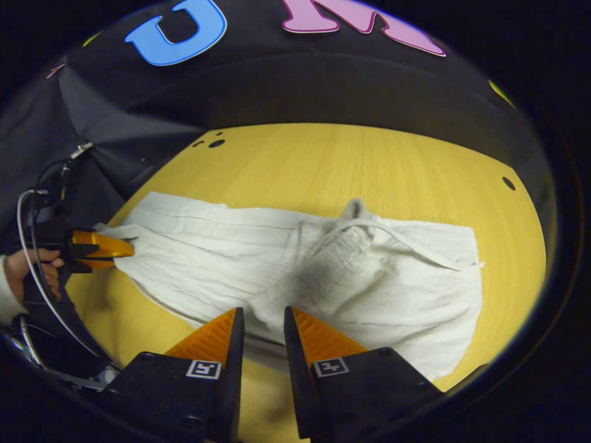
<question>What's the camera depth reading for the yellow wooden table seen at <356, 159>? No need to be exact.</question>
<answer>370mm</answer>
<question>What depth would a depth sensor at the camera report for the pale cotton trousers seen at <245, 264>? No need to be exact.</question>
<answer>232mm</answer>
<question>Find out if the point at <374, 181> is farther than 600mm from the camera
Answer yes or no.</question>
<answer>No</answer>
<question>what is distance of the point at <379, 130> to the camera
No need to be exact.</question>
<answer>456mm</answer>
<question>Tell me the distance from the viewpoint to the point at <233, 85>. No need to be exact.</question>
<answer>394mm</answer>
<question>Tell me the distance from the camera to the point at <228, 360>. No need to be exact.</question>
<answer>74mm</answer>
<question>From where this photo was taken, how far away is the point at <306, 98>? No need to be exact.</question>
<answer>422mm</answer>
